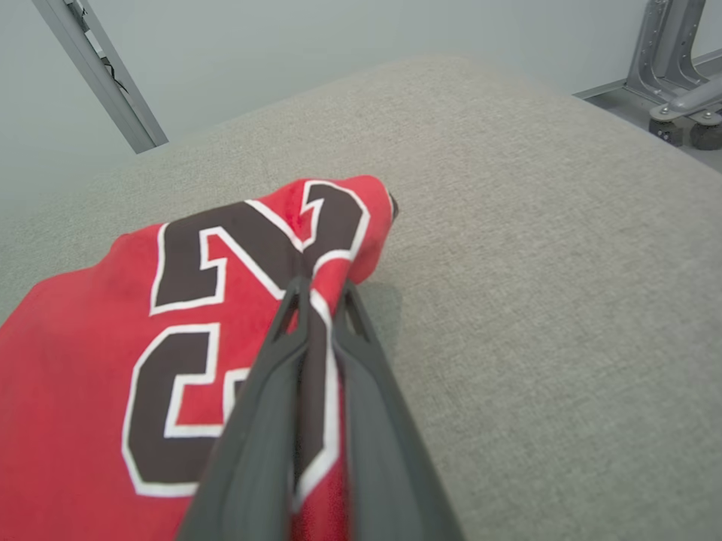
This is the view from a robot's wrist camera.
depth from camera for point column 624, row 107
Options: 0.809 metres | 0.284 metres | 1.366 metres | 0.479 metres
0.809 metres
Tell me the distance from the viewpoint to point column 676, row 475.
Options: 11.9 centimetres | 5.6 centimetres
11.9 centimetres
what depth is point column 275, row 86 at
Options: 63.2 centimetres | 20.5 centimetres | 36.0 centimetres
63.2 centimetres
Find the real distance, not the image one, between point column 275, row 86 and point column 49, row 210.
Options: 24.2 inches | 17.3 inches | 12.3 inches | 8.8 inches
17.3 inches
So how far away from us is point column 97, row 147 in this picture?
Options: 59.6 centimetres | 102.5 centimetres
59.6 centimetres
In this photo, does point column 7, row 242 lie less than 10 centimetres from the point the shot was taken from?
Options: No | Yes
No
